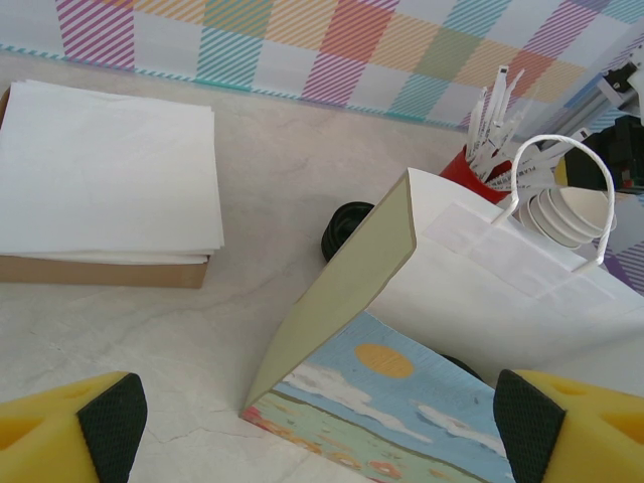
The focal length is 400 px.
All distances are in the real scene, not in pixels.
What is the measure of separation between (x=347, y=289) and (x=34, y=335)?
1.005 feet

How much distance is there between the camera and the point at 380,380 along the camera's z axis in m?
0.215

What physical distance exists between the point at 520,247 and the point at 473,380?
0.402 feet

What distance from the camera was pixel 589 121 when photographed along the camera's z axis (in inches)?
32.69

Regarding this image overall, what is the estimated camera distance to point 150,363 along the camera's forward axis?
0.378 meters

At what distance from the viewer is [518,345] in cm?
33.3

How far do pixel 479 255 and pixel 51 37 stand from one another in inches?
23.50

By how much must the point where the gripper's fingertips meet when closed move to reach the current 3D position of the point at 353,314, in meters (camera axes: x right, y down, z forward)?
(0.017, -0.001, 0.099)

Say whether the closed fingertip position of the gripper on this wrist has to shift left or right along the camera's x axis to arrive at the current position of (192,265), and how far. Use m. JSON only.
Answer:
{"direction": "left", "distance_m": 0.121}

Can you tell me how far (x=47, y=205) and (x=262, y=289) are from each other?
22.7cm

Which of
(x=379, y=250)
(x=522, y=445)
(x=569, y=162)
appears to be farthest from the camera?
(x=569, y=162)

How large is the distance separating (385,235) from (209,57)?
19.37 inches

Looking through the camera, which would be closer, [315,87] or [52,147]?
[52,147]

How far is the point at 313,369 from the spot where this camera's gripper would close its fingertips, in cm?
15.0

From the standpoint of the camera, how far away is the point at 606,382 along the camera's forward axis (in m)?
0.271

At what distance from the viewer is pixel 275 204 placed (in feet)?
1.737

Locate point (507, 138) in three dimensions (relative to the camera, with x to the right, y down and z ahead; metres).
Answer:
(0.268, -0.147, 0.551)

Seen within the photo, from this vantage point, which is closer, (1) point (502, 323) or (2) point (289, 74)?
(1) point (502, 323)

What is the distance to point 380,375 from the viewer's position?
211mm

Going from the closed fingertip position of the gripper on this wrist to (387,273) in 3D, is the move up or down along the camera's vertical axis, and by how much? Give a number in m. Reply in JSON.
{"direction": "up", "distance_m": 0.020}

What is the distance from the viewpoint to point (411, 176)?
0.788 ft

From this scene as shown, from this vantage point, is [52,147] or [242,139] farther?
[242,139]

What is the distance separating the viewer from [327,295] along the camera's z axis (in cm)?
26.8

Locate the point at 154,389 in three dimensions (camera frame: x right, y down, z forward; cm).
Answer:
(-15.2, 13.8, 36.8)

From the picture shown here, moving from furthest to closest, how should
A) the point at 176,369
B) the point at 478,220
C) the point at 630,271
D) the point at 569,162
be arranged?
the point at 630,271
the point at 569,162
the point at 176,369
the point at 478,220

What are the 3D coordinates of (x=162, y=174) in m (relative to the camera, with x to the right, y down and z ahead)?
(-0.163, -0.072, 0.418)
